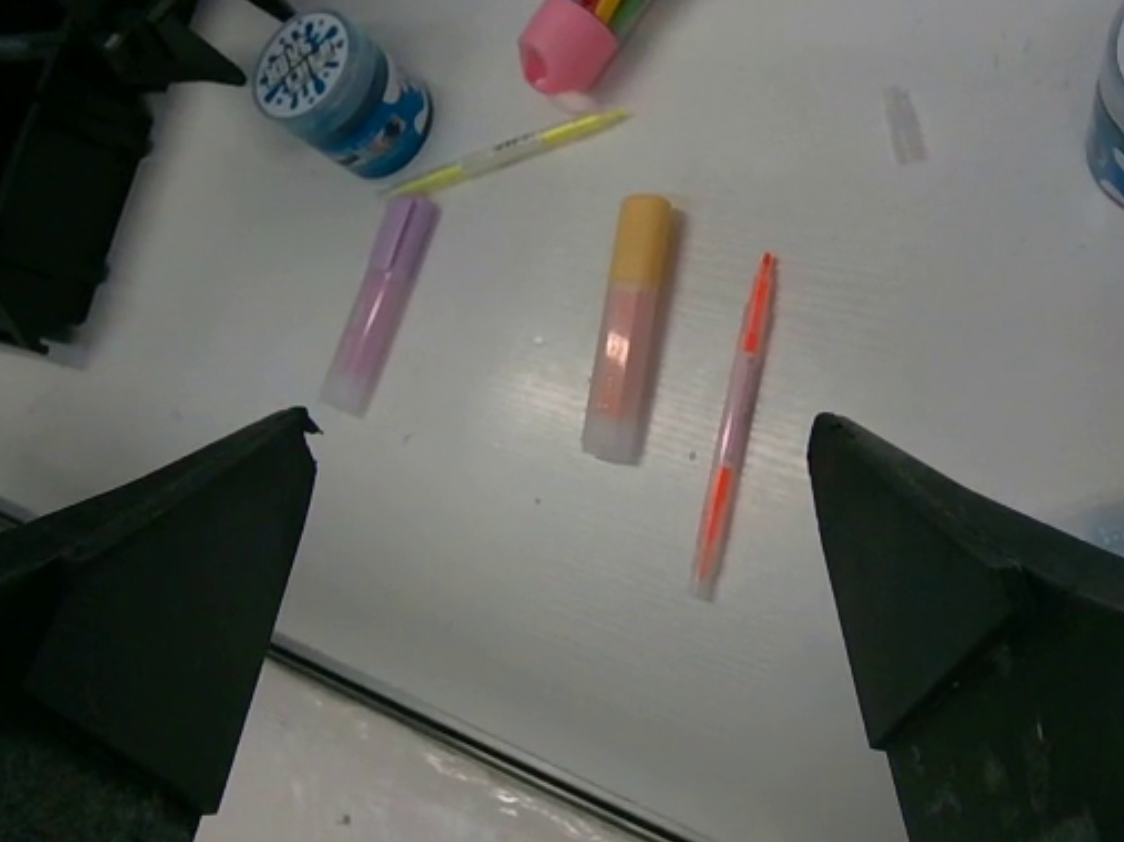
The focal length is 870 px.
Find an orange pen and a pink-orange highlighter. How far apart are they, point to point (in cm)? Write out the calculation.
Orange pen: at (737, 417), depth: about 35.7 cm
Pink-orange highlighter: at (612, 428), depth: about 37.2 cm
Gap in the image plane: about 5.1 cm
Depth gap = 37.2 - 35.7 = 1.5 cm
Straight-line distance = sqrt(gap in the image plane^2 + depth gap^2) = sqrt(5.1^2 + 1.5^2) = 5.3 cm
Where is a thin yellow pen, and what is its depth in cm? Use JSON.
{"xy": [519, 149], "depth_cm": 44.3}
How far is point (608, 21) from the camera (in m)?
0.41
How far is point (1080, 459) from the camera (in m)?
0.30
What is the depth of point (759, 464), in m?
0.35
